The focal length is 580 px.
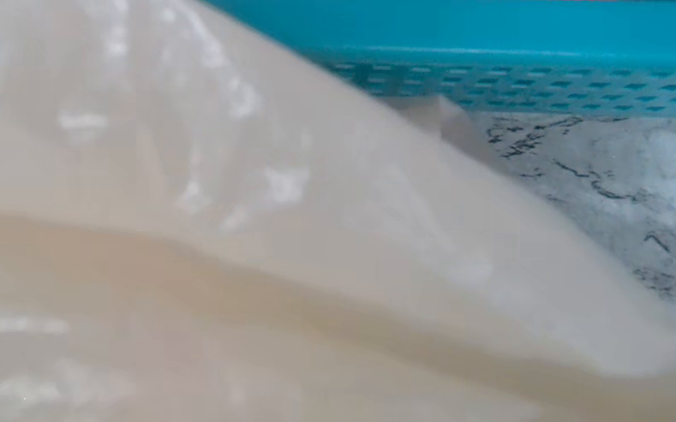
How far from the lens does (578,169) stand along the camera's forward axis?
217 millimetres

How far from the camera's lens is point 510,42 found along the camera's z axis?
0.124 meters

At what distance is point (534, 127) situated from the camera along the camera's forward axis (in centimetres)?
22.0

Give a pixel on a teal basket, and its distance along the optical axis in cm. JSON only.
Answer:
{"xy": [663, 56], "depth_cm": 12.6}

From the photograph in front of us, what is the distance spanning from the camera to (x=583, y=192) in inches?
8.45

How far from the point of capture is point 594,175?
0.216m

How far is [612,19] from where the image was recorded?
12.7cm

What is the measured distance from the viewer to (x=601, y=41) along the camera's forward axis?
126 mm
